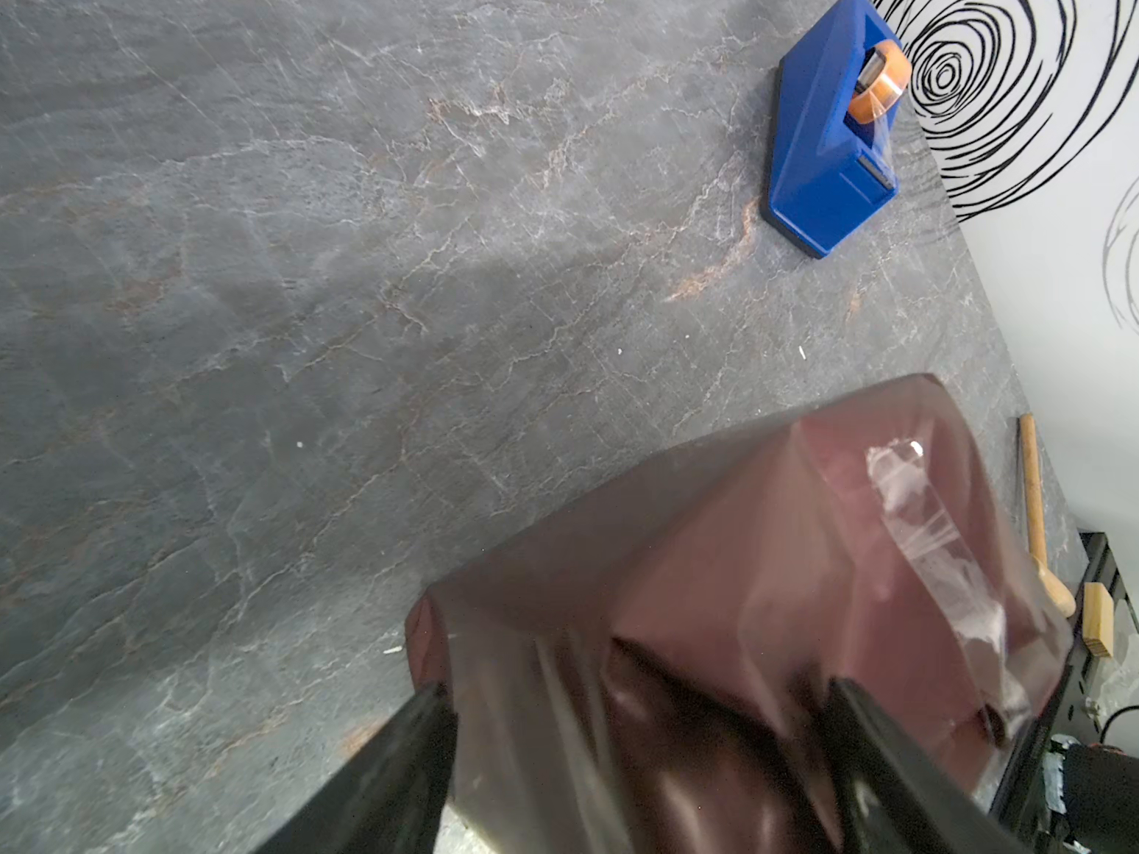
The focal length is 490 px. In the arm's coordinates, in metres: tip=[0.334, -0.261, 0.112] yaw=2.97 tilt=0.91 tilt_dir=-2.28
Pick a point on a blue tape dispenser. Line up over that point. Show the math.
Blue tape dispenser: pixel (827, 123)
Going straight down, the gripper lands at: (640, 697)
Gap right in the image ≈ 0.179 m
Gap up in the image ≈ 0.273 m
Image right, in the arm's axes = (cos(yaw), sin(yaw)) = (cos(2.97), sin(2.97)) = (-0.985, 0.171)
Image up, in the arm's axes = (-sin(yaw), cos(yaw)) = (-0.171, -0.985)
Move = gap right · image right + gap up · image up = 0.179 · (-0.985, 0.171) + 0.273 · (-0.171, -0.985) = (-0.223, -0.238) m
Target = tip + move = (0.334, -0.261) + (-0.223, -0.238) = (0.111, -0.499) m
Length of the move = √((-0.223)² + (-0.238)²) = 0.326 m
Lined up before the move (within 0.02 m)? 0.326 ≥ 0.02, so no
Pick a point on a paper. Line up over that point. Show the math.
Paper: pixel (742, 552)
Going straight down, the gripper lands at: (640, 697)
Gap right in the image ≈ 0.011 m
Gap up in the image ≈ 0.025 m
Image right, in the arm's axes = (cos(yaw), sin(yaw)) = (cos(2.97), sin(2.97)) = (-0.985, 0.171)
Image up, in the arm's axes = (-sin(yaw), cos(yaw)) = (-0.171, -0.985)
Move = gap right · image right + gap up · image up = 0.011 · (-0.985, 0.171) + 0.025 · (-0.171, -0.985) = (-0.015, -0.023) m
Target = tip + move = (0.334, -0.261) + (-0.015, -0.023) = (0.319, -0.284) m
Length of the move = √((-0.015)² + (-0.023)²) = 0.027 m
Lined up before the move (within 0.02 m)? 0.027 ≥ 0.02, so no
